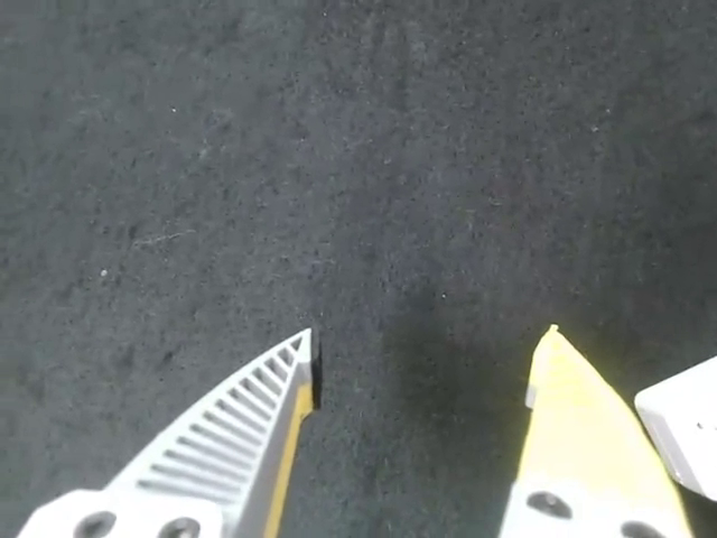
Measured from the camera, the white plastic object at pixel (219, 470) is 84 mm away.
